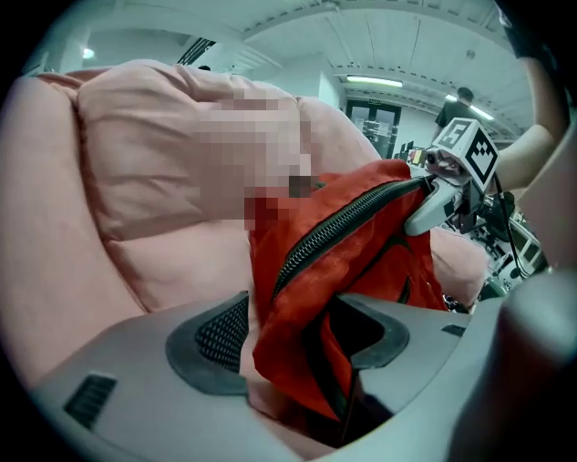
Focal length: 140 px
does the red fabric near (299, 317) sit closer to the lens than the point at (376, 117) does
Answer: yes
